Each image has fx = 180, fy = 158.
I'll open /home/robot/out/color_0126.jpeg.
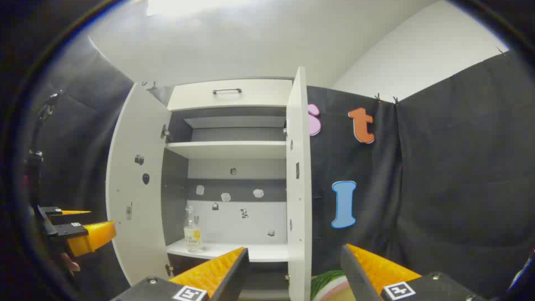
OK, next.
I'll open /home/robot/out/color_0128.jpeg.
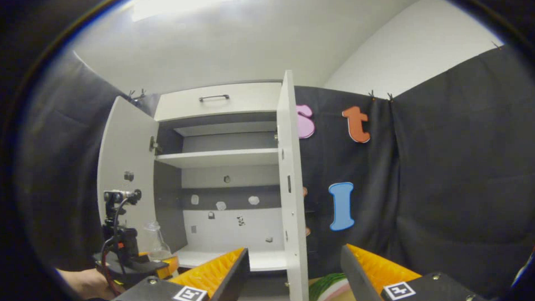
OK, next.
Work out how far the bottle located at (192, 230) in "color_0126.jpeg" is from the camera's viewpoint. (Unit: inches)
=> about 21.1 inches
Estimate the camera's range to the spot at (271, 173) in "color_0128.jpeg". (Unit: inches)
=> about 33.4 inches
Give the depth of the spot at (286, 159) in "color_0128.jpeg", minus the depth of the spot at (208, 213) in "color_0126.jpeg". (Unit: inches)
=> -15.4 inches
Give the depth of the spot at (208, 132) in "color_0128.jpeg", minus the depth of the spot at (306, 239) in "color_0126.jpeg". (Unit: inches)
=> 21.5 inches
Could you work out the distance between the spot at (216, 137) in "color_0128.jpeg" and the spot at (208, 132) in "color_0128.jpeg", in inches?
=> about 2.0 inches
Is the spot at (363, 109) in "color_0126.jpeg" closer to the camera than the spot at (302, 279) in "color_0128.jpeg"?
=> nope
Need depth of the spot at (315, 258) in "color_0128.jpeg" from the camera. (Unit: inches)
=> about 31.2 inches
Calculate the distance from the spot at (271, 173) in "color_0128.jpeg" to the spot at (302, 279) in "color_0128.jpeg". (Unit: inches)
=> about 24.3 inches
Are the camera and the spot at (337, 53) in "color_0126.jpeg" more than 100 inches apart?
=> nope
